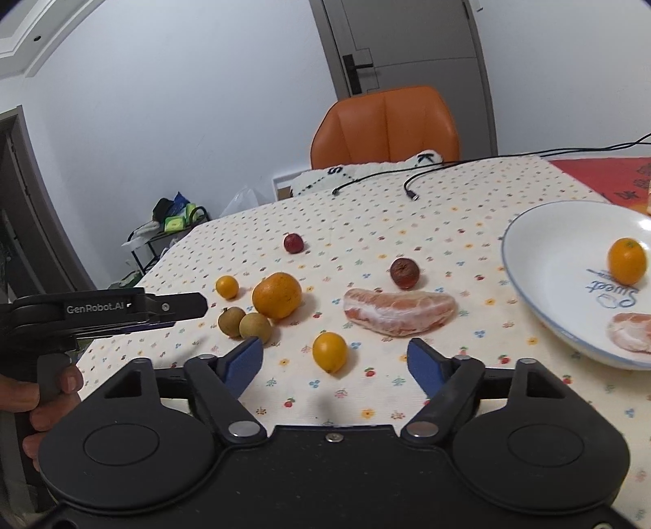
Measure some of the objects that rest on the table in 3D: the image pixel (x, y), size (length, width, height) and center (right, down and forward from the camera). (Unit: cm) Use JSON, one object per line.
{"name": "orange tangerine", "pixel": [330, 350], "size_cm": [2.2, 2.0, 2.0], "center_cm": [0.4, 6.2, 20.0]}

